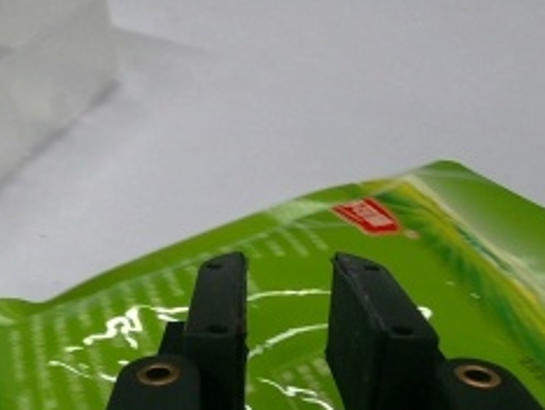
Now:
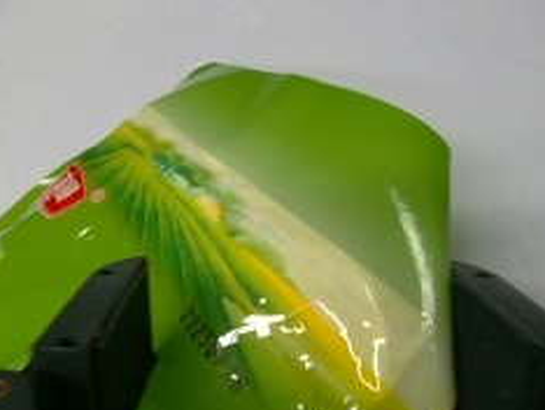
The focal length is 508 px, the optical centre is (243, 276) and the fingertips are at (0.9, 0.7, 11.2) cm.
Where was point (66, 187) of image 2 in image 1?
[376, 217]
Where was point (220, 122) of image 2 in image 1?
[496, 223]
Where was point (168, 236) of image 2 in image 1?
[493, 296]
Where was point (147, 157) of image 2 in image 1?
[450, 227]
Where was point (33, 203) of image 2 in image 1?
[345, 212]
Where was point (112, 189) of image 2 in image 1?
[424, 235]
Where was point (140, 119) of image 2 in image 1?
[419, 187]
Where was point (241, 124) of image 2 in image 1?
[519, 234]
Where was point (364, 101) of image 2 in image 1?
out of view
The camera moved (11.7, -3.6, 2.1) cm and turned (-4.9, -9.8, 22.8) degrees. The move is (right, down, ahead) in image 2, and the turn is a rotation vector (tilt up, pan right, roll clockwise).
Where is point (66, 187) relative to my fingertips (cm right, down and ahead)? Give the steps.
Same point in image 1: (376, 217)
Lens distortion: small
Without the rotation = (376, 217) rotated by (4.9, 9.8, -22.8) degrees = (429, 100)
Disparity in x = 429 - 66 = 363 px
Pixels from centre = 429 - 243 = 186 px
Depth = (focal length · move right - pixels from centre · move ahead) / disparity = (508 · 11.7 - 186 · 2.1) / 363 = (5943.6 - 390.6) / 363 = 5553 / 363 = 15.3 cm
Right of the camera = (x - centre x) · depth / focal length = (66 - 243) · 15.3 / 508 = -5.3 cm
Down from the camera = (y - centre y) · depth / focal length = (187 - 276) · 15.3 / 508 = -2.7 cm
From the fingertips = (right, down, depth) - fingertips = (-5.3, -2.7, 15.3) - (0.9, 0.7, 11.2) = (-6.2, -3.4, 4.1) cm
Between the fingers? no
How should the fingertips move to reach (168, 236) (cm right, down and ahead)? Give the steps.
Same point in image 1: (493, 296)
Lens distortion: small
Without the rotation = (493, 296) rotated by (4.9, 9.8, -22.8) degrees = (590, 125)
Disparity in x = 590 - 168 = 422 px
Pixels from centre = 590 - 243 = 347 px
Depth = (focal length · move right - pixels from centre · move ahead) / disparity = (508 · 11.7 - 347 · 2.1) / 422 = (5943.6 - 728.7) / 422 = 5214.9 / 422 = 12.4 cm
Right of the camera = (x - centre x) · depth / focal length = (168 - 243) · 12.4 / 508 = -1.8 cm
Down from the camera = (y - centre y) · depth / focal length = (236 - 276) · 12.4 / 508 = -1.0 cm
From the fingertips = (right, down, depth) - fingertips = (-1.8, -1.0, 12.4) - (0.9, 0.7, 11.2) = (-2.7, -1.7, 1.2) cm
Between the fingers? no
